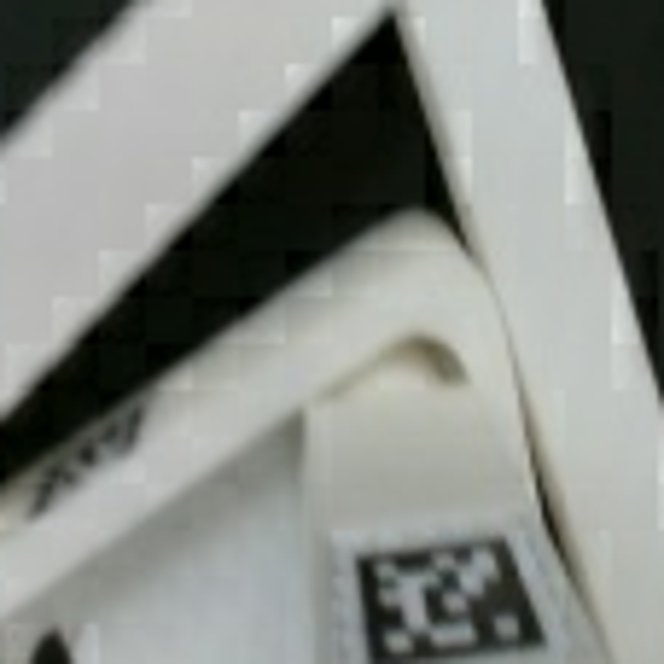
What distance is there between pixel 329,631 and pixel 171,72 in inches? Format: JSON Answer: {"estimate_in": 2.7}
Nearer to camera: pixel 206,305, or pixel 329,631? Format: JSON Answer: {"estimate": "pixel 329,631"}
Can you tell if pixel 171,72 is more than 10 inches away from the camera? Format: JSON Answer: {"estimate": false}
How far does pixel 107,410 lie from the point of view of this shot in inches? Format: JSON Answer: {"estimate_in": 7.4}
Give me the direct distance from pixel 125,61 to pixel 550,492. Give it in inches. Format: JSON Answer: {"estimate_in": 3.4}
